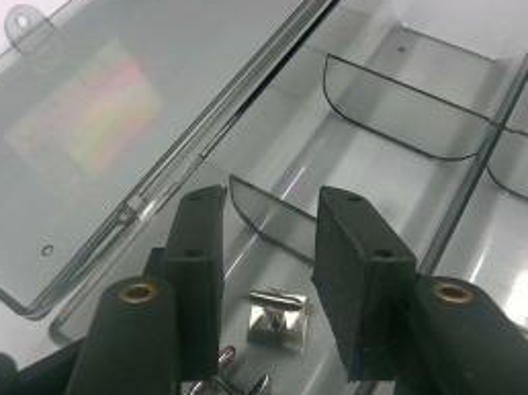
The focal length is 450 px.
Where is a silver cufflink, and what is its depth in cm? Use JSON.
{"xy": [279, 310], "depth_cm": 12.0}
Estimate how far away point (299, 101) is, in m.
0.168
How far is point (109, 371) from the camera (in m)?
0.058
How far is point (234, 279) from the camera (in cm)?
13.8
